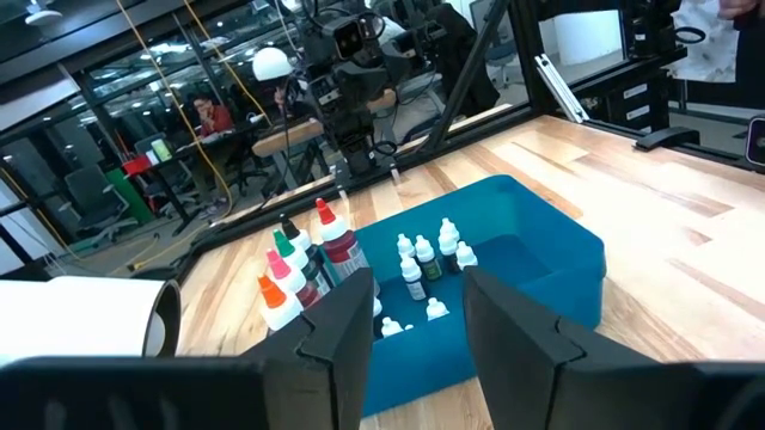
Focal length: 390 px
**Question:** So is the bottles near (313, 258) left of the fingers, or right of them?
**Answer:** Left

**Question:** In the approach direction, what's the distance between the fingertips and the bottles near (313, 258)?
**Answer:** Approximately 24.2 cm

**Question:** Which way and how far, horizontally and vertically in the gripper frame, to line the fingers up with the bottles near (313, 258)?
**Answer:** 8.0 cm left, 10.8 cm down

